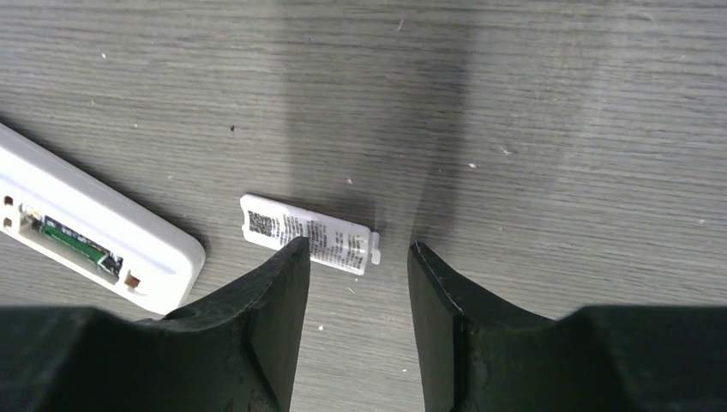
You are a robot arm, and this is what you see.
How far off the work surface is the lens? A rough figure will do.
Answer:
122 millimetres
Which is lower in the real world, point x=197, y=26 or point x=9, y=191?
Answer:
Point x=197, y=26
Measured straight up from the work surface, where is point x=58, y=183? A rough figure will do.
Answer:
15 millimetres
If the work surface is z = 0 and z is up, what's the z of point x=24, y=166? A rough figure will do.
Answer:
15 millimetres
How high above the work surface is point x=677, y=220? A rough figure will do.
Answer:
0 millimetres
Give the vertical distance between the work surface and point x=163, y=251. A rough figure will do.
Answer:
17 millimetres
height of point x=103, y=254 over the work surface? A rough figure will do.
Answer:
18 millimetres
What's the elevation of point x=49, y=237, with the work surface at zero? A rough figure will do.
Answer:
19 millimetres
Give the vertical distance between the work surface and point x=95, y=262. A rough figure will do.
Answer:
19 millimetres
